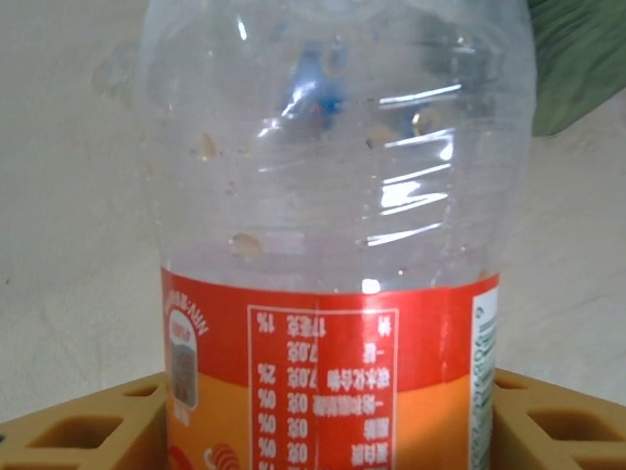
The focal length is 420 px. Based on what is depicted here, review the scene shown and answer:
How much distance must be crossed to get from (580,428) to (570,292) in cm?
29.8

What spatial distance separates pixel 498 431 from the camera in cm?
6.7

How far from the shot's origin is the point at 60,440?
71 millimetres

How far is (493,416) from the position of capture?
0.222 ft

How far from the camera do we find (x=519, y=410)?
0.07 m

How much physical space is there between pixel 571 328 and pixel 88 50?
0.42m

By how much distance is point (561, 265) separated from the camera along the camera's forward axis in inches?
13.02

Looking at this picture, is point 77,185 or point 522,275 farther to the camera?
point 522,275

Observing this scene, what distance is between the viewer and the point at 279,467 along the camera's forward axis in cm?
5.0

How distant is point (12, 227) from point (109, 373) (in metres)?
0.11

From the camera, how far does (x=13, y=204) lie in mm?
264

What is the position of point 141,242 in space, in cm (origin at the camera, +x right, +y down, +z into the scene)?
(-11.0, 0.5, 27.2)

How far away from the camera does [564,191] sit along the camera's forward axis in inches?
14.16

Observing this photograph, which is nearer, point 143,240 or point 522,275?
point 143,240

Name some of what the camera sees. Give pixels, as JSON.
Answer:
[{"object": "gripped bottle", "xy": [333, 189]}]

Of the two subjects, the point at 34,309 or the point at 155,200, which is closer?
the point at 34,309

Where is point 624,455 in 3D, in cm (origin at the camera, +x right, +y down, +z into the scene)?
(4.2, 3.0, 5.6)

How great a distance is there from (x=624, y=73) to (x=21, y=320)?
425mm
